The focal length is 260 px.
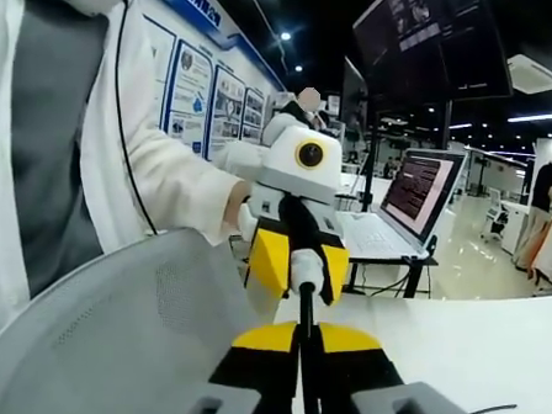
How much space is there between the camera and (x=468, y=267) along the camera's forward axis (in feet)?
7.467

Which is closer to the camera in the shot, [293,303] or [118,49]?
[118,49]

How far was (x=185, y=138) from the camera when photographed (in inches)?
87.44

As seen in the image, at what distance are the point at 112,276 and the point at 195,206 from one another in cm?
13.9

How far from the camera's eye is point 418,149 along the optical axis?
67.2 centimetres

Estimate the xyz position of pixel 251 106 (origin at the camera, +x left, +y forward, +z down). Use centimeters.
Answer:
(37.1, 352.1, -143.1)

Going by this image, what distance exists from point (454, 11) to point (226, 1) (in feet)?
9.580

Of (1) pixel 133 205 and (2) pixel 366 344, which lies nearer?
(2) pixel 366 344

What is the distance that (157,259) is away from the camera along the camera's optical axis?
0.285 metres

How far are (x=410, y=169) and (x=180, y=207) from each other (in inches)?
24.85

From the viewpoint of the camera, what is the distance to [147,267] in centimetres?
26.9

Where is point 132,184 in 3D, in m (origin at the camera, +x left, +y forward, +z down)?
(0.185, 0.295, -0.029)

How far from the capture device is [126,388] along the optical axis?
0.185m

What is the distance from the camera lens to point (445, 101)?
45.2 centimetres

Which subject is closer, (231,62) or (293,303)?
(293,303)

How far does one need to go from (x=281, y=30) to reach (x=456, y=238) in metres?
4.038

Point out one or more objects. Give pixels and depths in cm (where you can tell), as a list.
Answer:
- cable (306, 312)
- gland (306, 271): 14.3 cm

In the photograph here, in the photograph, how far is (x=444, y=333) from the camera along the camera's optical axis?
0.425 meters
